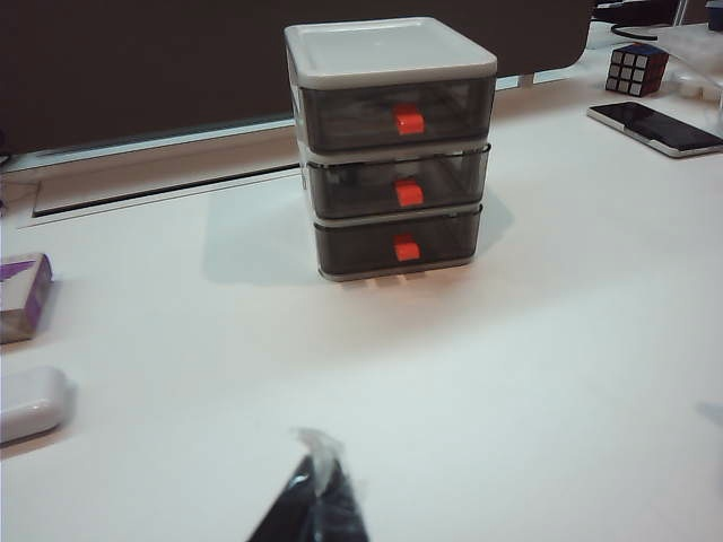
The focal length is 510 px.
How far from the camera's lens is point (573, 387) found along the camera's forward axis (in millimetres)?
313

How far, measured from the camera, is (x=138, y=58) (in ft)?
1.90

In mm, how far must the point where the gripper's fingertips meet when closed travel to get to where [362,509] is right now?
177

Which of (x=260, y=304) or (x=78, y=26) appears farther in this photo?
(x=78, y=26)

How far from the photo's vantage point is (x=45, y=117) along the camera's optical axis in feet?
1.89

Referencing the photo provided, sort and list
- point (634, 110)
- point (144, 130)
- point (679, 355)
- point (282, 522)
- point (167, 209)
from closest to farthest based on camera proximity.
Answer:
point (282, 522) < point (679, 355) < point (167, 209) < point (144, 130) < point (634, 110)

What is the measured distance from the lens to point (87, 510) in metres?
0.26

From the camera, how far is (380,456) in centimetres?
27.8

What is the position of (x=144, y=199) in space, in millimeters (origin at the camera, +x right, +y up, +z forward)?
(-239, 77, 543)

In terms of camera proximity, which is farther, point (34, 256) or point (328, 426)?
point (34, 256)

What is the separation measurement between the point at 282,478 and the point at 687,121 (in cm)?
68.4

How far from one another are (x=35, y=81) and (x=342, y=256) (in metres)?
0.42

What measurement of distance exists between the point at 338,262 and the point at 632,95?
0.61m

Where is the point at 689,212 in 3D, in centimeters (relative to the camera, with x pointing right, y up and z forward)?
(29.7, 5.6, 48.1)

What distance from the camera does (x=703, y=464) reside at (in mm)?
267

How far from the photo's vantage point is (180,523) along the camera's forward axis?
251 mm

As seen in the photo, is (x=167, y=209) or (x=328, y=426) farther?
(x=167, y=209)

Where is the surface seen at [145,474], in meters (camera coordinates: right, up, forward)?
(-0.120, -0.108, 0.274)

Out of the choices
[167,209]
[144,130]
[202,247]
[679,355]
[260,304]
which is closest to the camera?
[679,355]

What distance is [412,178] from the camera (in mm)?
368

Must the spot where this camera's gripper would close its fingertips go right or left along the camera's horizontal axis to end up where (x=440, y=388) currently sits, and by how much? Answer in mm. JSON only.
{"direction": "right", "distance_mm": 52}

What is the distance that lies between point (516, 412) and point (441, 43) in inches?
10.57

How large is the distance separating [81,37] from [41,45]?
4.1 centimetres

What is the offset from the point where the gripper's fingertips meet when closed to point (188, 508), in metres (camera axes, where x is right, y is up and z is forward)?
(-0.082, -0.080, 0.162)

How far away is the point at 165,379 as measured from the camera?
12.97 inches

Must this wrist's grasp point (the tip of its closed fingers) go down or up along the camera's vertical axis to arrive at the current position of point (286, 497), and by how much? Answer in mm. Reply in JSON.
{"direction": "down", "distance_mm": 73}

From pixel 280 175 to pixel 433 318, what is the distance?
11.65 inches
